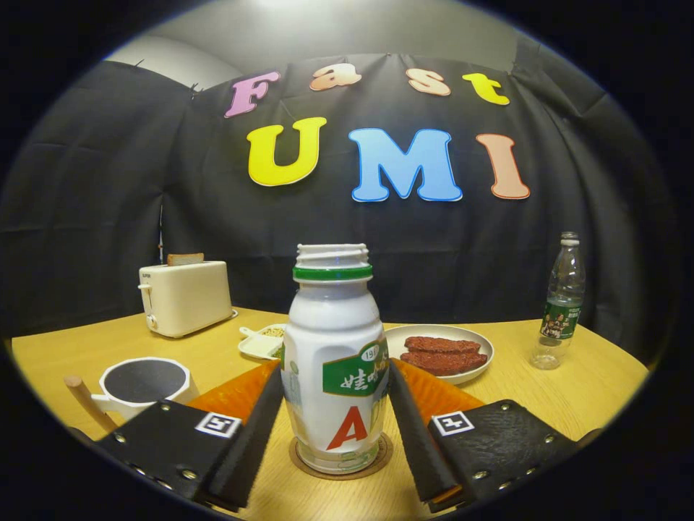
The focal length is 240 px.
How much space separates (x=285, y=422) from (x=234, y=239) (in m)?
0.84

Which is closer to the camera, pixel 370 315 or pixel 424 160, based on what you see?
pixel 370 315

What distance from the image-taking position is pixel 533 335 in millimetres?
347

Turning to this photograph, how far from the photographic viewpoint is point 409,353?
282 millimetres

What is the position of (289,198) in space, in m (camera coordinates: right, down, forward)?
(-0.203, -0.254, 0.803)

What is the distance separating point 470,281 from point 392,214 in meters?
0.35

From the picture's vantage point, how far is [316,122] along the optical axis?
76.2 cm

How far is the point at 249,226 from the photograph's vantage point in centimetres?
85.1

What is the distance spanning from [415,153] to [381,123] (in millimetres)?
185

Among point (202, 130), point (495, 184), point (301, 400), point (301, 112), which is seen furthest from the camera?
point (202, 130)

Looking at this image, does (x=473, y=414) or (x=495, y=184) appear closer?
(x=473, y=414)

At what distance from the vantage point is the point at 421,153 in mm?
681

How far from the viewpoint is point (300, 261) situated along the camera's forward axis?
10.3 centimetres

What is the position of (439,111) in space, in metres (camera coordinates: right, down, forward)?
(0.342, -0.623, 0.649)

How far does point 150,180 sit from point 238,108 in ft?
2.06

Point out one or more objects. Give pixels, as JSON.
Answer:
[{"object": "coaster", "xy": [384, 454]}]

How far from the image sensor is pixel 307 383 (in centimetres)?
9.3

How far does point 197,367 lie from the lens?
296 millimetres
